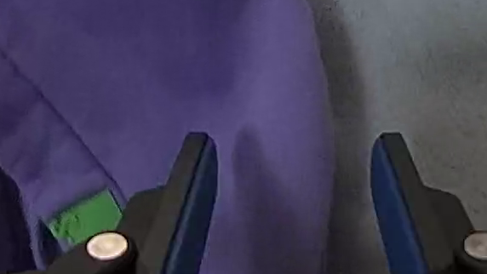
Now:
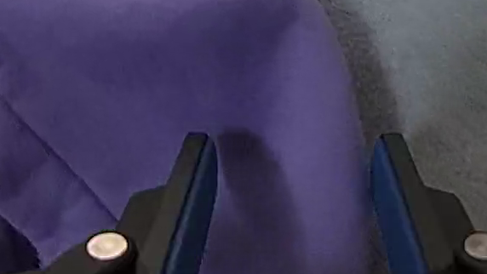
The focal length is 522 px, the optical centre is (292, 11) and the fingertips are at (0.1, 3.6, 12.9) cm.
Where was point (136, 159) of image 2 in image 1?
[119, 102]
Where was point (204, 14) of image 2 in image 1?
out of view
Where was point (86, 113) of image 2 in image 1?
[73, 56]
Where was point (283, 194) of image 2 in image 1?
[258, 156]
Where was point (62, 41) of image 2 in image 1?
out of view
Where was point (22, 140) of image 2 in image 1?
[15, 86]
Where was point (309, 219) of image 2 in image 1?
[283, 185]
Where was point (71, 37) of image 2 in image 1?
out of view
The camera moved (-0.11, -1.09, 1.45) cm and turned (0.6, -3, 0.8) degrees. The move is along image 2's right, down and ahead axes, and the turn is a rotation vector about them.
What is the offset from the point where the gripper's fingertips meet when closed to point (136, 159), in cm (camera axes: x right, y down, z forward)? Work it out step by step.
Same point in image 1: (119, 102)
Lens distortion: significant, but it mostly cancels in the depth
Without the rotation = (119, 102) rotated by (-0.6, 3, -0.8) degrees = (150, 108)
Parallax in y = 108 - 159 = -51 px
Pixels from centre = 108 - 11 = 97 px
Depth = (focal length * move down - pixels from centre * move ahead) / parallax = (522 * (-1.09) - 97 * 1.45) / (-51) = (-568.98 - 140.65) / (-51) = -709.63 / (-51) = 13.9 cm
Right of the camera ~ -4.4 cm
Down from the camera ~ 4.2 cm
From the fingertips = (right, down, depth) - fingertips = (-4.4, 4.2, 13.9) - (0.1, 3.6, 12.9) = (-4.5, 0.6, 1.0) cm
Would the fingertips close on that exact spot? maybe
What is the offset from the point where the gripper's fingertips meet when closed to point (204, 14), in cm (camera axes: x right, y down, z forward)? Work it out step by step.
Same point in image 1: out of view, so can't triangulate
Estimated depth ~ 13.1 cm
Right of the camera = (x - centre x) * depth / focal length = (204 - 292) * 13.1 / 522 = -2.2 cm
Down from the camera = (y - centre y) * depth / focal length = (14 - 11) * 13.1 / 522 = 0.1 cm
From the fingertips = (right, down, depth) - fingertips = (-2.2, 0.1, 13.1) - (0.1, 3.6, 12.9) = (-2.3, -3.5, 0.2) cm
Would the fingertips close on that exact spot? no
